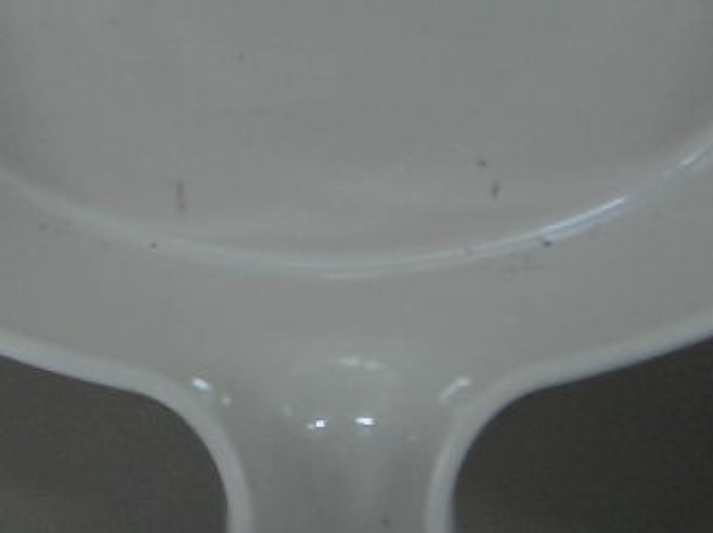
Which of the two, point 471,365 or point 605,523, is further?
point 605,523

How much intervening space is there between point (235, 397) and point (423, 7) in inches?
3.39

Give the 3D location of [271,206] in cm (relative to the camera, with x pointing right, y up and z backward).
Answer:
(-1.6, 1.1, -19.3)

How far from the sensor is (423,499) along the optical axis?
0.499ft

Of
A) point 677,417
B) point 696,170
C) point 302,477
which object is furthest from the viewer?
point 677,417

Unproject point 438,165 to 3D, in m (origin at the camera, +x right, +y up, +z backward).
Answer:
(0.016, 0.019, -0.194)

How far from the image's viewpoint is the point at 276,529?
0.150 meters

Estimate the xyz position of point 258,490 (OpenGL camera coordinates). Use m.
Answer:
(-0.014, -0.033, -0.150)

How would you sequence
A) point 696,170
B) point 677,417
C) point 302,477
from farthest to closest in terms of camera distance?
point 677,417 > point 696,170 > point 302,477

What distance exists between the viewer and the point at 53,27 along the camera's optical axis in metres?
0.196

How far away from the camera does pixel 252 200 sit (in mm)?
193

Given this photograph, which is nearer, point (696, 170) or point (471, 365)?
point (471, 365)

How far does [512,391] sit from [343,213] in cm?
5.3

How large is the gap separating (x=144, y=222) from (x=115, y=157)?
1.5 cm

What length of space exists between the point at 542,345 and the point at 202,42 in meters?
0.089

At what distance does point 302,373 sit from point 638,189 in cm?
7.4

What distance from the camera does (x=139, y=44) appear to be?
197mm

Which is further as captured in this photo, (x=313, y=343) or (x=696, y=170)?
(x=696, y=170)

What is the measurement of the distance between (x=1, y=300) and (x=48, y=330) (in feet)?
0.035

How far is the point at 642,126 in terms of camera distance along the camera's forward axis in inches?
7.66

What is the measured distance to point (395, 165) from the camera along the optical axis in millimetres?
194

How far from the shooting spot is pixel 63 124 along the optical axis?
195 millimetres

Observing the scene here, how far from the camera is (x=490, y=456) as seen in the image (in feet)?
0.761
